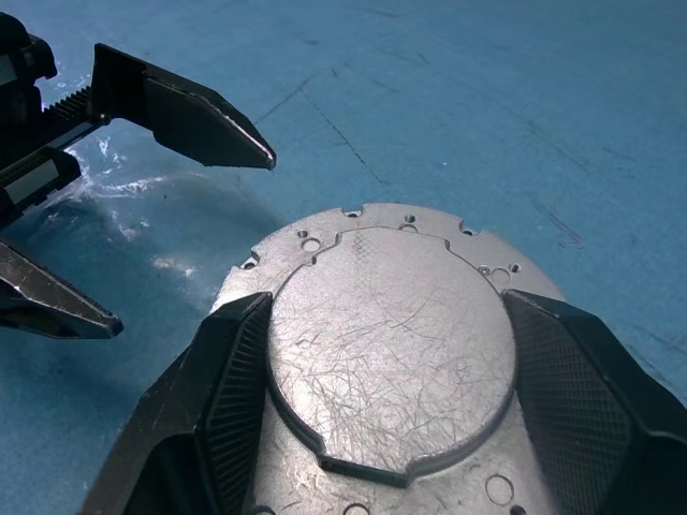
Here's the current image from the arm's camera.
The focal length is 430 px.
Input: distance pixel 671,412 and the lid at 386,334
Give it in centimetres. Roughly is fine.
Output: 5
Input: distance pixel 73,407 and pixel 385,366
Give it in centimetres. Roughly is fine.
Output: 10
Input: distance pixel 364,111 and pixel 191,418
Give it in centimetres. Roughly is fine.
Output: 19
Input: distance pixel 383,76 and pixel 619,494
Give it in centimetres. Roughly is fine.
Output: 22
